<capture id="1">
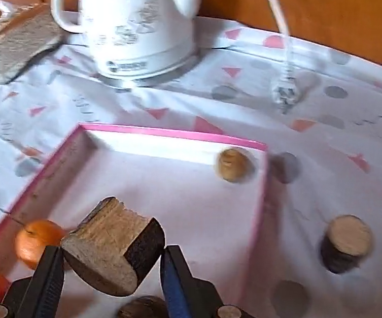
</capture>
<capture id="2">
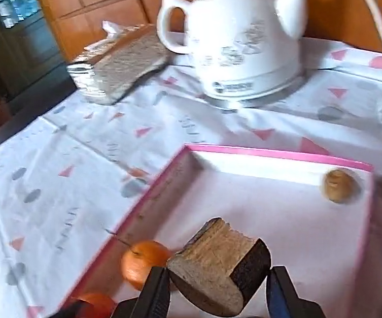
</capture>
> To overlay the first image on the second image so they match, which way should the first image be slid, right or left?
right
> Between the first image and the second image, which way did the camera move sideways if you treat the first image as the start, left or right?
left
